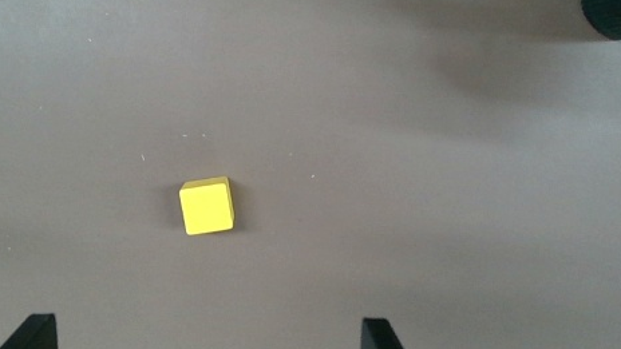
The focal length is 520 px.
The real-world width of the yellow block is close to 0.052 meters.
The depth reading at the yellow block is 0.542 meters.
